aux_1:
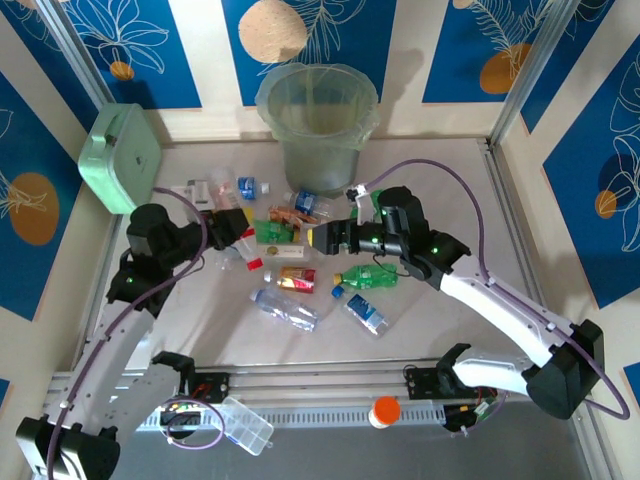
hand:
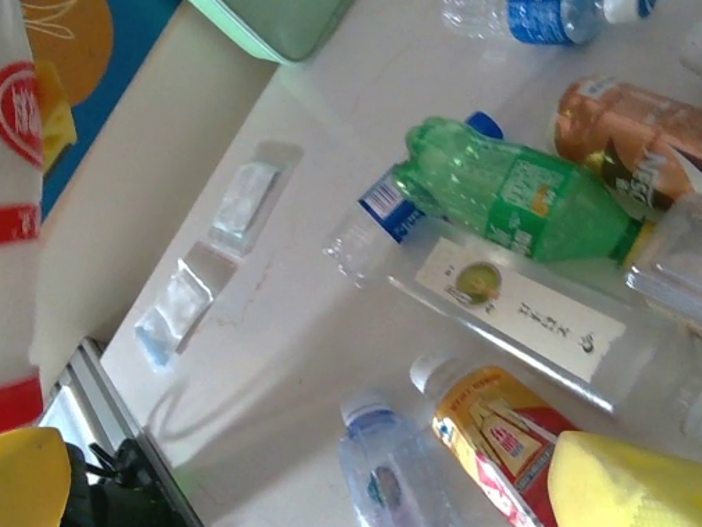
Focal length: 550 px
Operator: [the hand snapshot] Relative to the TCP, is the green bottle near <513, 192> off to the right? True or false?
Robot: true
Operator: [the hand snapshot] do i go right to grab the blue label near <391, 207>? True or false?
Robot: true
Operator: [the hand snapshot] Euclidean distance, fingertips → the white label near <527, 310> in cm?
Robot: 23.3 cm
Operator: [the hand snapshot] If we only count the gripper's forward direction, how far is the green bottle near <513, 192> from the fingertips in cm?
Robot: 22.6 cm
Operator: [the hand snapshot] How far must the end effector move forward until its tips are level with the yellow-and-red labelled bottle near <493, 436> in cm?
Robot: 14.1 cm
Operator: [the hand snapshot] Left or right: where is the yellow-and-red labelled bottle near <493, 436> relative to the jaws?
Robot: right
